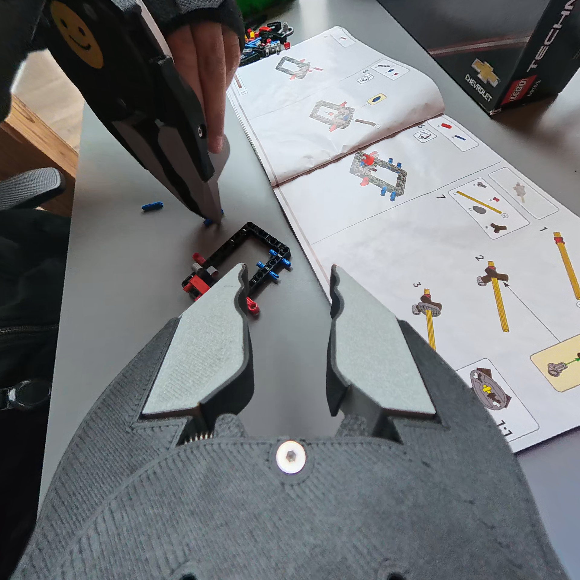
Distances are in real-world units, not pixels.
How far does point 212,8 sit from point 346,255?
6.74 inches

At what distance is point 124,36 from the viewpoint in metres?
0.12

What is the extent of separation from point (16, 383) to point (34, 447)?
7.0 centimetres

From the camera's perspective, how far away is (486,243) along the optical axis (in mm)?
186

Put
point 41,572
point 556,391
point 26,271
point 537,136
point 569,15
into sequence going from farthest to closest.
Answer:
point 26,271 → point 537,136 → point 569,15 → point 556,391 → point 41,572

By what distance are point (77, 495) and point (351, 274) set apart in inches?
7.20

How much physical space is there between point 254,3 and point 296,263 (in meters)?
0.52

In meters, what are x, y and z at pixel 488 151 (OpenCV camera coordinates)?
(0.179, -0.125, 0.220)

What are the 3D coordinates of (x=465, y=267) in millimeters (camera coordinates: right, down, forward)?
(131, -17, 182)

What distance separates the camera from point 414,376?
0.07m

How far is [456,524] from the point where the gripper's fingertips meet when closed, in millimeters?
127

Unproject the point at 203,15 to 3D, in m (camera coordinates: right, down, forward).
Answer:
(-0.049, -0.154, 0.136)

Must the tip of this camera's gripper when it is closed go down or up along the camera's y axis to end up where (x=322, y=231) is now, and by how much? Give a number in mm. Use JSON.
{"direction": "up", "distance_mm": 39}

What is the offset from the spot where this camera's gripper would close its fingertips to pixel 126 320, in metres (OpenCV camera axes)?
(-0.151, 0.043, 0.073)

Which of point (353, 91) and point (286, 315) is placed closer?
point (286, 315)

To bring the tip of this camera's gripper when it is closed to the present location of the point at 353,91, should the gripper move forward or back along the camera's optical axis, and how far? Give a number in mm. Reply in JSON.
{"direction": "forward", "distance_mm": 132}

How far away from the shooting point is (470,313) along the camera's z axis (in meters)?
0.17

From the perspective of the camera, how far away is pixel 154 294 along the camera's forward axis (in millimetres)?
232

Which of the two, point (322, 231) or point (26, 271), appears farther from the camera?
point (26, 271)

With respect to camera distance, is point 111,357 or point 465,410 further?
point 111,357

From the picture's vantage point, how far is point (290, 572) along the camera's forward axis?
0.04m

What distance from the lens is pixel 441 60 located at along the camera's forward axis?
0.28m

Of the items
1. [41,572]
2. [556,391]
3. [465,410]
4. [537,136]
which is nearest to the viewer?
[41,572]

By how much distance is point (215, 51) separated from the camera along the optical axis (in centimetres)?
15.0

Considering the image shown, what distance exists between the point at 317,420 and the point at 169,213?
0.839ft

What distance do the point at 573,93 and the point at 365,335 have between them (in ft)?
1.15

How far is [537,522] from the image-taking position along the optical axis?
0.04m
